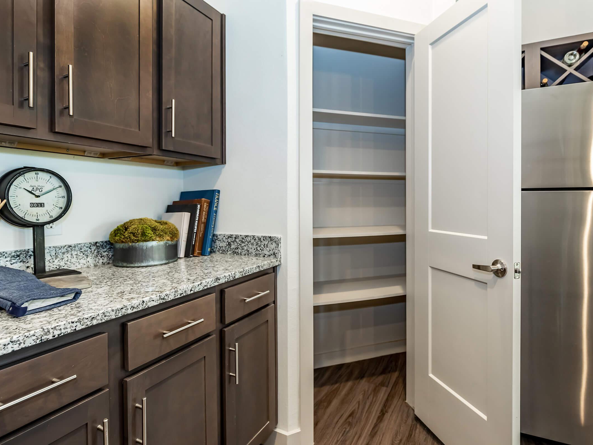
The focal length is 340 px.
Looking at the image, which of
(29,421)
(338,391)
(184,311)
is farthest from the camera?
(338,391)

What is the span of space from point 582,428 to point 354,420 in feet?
3.36

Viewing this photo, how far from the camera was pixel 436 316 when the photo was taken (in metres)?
1.72

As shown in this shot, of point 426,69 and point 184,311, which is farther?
point 426,69

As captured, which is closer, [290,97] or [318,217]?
[290,97]

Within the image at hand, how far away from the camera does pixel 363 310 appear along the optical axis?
260 centimetres

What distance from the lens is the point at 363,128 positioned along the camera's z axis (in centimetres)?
245

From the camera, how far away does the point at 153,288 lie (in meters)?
1.01

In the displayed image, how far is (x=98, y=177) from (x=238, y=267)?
77 cm

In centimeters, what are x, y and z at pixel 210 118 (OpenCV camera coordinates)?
(-43, -52, 168)

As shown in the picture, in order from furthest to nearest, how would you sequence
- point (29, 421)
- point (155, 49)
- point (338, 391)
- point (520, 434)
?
point (338, 391) → point (520, 434) → point (155, 49) → point (29, 421)

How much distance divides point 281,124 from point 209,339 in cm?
99

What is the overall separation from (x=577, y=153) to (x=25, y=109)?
6.92 feet

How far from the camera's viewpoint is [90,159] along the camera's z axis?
1.47 m

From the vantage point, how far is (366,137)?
250 cm

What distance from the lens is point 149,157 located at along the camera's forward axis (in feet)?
4.91

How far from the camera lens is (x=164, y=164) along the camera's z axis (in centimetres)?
181

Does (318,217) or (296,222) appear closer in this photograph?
(296,222)

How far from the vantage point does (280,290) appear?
5.34 feet

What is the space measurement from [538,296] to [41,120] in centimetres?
211

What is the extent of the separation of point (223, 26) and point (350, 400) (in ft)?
7.30

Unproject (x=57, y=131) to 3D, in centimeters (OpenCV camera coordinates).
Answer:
(-76, -29, 105)

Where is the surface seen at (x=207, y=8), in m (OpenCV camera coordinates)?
(-0.43, -1.04, 1.64)
